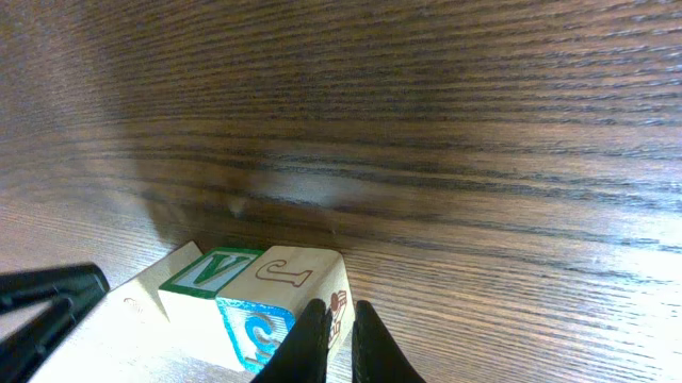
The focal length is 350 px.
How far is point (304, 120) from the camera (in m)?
0.103
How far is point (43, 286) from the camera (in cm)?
13.4
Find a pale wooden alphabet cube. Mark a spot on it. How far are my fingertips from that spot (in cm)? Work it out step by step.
Where the fingertips would meet: at (337, 317), depth ~ 9.5 cm
Pale wooden alphabet cube: at (240, 294), depth ~ 10.3 cm
Ahead = object depth - fingertip depth = 10.3 - 9.5 = 0.8 cm
Right of the fingertips ~ -2.9 cm
Down from the fingertips ~ -0.4 cm
Total distance = sqrt(ahead**2 + right**2 + down**2) = sqrt(0.8**2 + (-2.9)**2 + (-0.4)**2) = 3.0 cm
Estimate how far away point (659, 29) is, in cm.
6.2
